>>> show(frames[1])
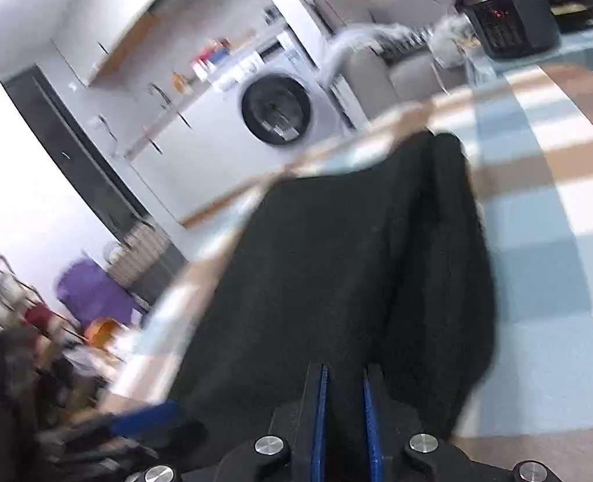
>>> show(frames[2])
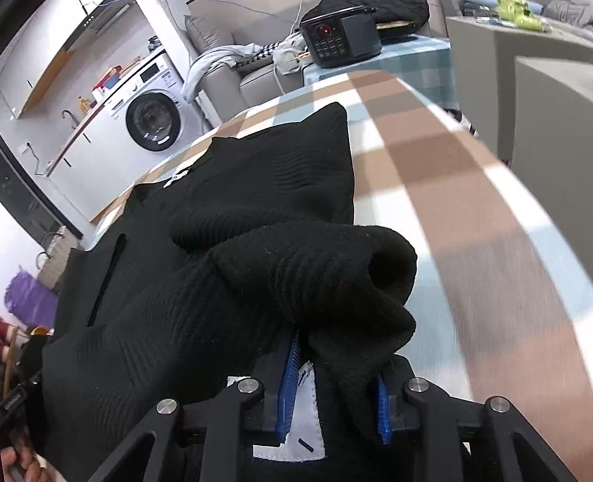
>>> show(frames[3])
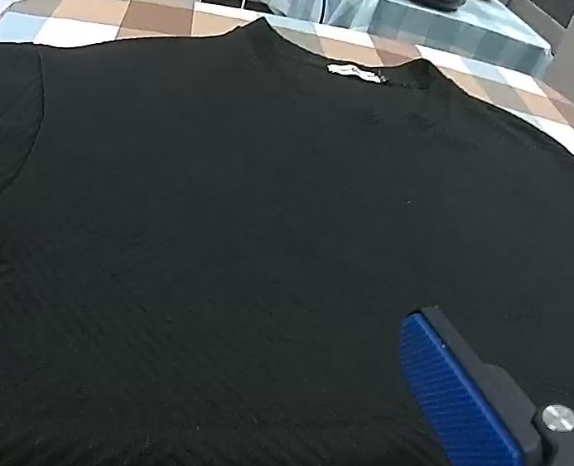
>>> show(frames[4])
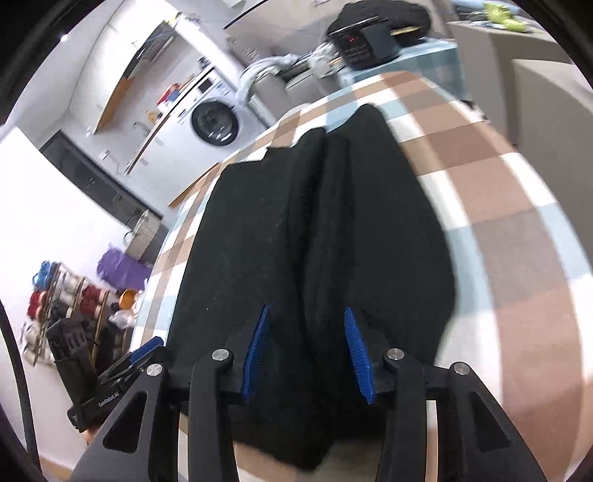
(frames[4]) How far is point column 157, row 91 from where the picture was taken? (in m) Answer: 1.75 meters.
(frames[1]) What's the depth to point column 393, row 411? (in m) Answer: 0.09 meters.
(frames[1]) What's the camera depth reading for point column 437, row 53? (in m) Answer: 1.46 meters.
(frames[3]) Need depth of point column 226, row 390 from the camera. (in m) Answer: 0.25 meters.
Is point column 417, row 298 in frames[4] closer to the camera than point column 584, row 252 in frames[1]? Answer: Yes.
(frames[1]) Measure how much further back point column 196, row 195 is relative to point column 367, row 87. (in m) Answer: 1.34 meters.
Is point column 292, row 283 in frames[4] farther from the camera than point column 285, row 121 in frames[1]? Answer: No.
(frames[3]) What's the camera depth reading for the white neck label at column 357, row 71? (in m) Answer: 0.59 meters.
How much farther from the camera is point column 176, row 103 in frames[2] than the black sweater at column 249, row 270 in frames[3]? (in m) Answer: 1.50 meters.
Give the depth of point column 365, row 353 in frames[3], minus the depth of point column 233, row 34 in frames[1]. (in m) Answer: -2.15 meters.
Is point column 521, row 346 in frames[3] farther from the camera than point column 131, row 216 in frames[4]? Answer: No.
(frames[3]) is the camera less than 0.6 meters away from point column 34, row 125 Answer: Yes.
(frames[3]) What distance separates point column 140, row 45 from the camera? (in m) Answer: 0.47 meters.
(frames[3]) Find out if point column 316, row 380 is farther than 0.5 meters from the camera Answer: No.
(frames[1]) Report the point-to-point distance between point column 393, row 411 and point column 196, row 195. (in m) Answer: 3.19 meters.
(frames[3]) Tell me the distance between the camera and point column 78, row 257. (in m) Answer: 0.27 meters.
